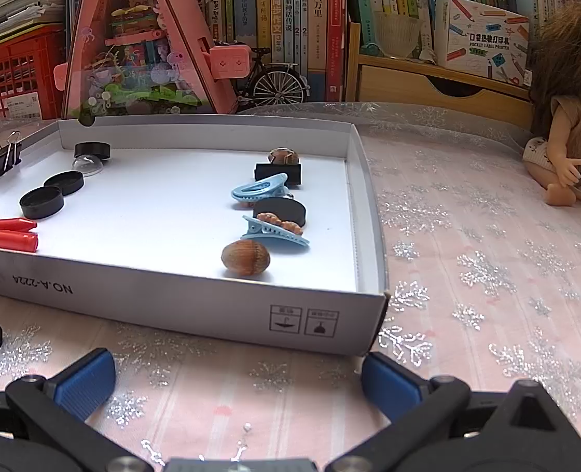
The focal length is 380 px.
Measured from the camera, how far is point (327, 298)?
13.9cm

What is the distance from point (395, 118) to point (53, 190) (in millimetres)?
354

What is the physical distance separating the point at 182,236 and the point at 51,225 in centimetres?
9.6

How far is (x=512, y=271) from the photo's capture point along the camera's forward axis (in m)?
0.223

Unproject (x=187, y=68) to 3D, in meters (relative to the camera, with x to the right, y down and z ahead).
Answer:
(-0.093, -0.161, 0.335)

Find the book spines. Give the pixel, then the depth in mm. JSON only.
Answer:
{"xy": [287, 11], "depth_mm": 423}

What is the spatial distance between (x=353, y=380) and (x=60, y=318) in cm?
13.7

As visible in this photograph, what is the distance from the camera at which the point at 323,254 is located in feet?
0.711

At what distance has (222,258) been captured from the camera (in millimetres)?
193

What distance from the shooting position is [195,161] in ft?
1.044

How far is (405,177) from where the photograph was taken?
0.322m

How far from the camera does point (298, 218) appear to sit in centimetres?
23.4

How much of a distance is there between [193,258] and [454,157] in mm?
302

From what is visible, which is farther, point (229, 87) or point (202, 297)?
point (229, 87)

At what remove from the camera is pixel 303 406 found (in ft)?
0.449

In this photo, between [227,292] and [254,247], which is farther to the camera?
[254,247]

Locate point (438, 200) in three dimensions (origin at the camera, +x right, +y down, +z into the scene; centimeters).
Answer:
(11.9, -2.9, 29.3)

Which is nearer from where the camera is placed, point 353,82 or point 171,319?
point 171,319
